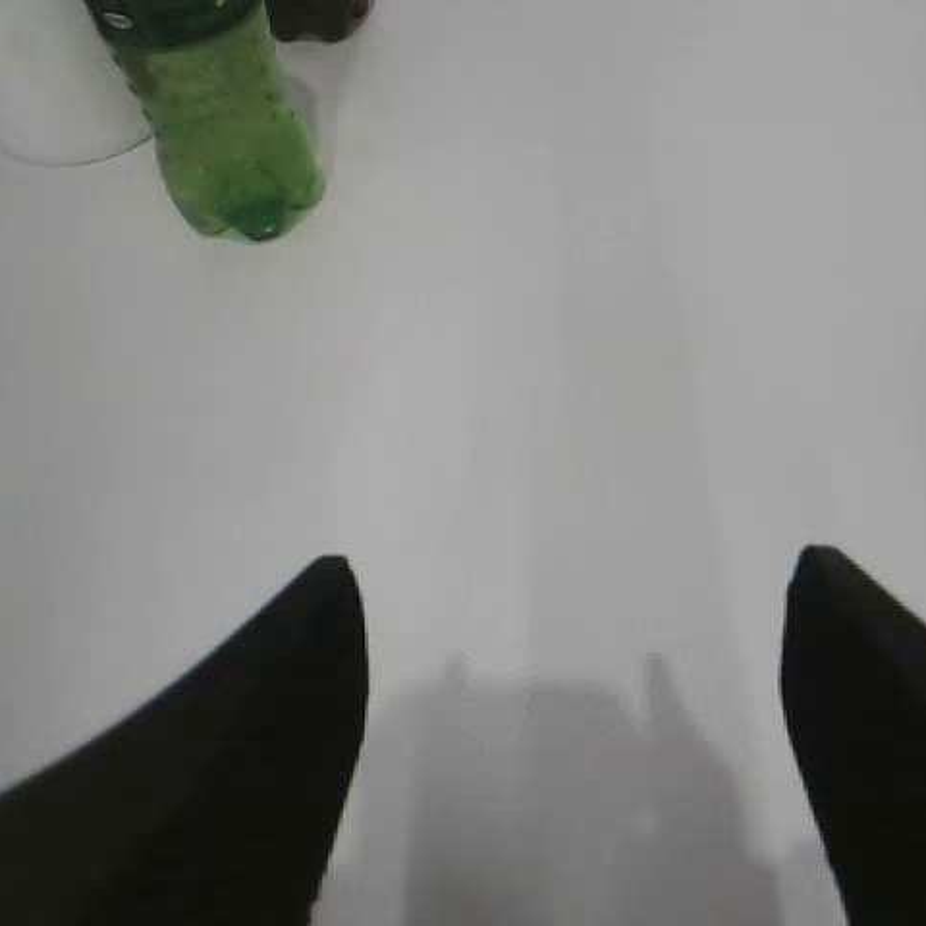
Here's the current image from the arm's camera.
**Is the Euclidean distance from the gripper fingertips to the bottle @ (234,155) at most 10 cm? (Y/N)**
N

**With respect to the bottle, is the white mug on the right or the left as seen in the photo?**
Left

